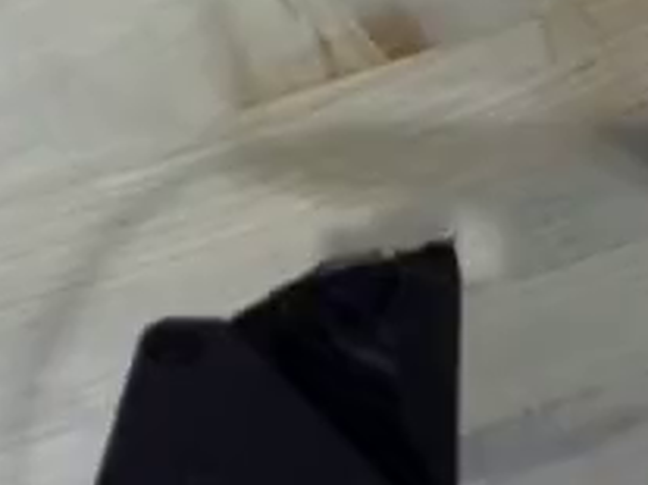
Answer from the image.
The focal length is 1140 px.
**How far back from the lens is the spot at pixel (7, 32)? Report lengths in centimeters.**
43.1 cm

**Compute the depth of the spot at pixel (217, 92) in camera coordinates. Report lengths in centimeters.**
42.5 cm

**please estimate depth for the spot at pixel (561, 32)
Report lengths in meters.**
0.414 m

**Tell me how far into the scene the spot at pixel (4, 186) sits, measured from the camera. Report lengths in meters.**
0.432 m

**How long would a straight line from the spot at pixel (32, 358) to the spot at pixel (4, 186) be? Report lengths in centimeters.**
6.3 cm

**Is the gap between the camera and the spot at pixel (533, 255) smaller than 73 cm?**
yes

